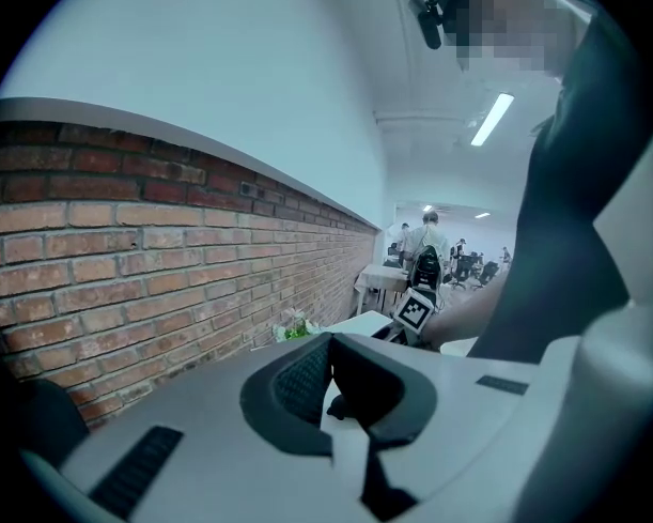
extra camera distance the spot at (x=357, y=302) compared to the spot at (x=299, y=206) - 66.8 in.
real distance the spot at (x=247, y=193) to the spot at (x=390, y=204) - 128.1 in.
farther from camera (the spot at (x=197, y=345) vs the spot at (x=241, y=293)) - The spot at (x=241, y=293).
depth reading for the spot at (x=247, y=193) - 20.7 in.
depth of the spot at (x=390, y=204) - 124.7 in.
